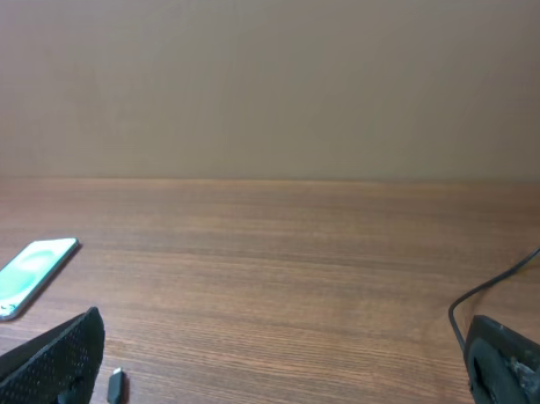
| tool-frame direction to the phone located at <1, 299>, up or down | down |
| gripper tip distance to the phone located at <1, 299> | 43.7 centimeters |
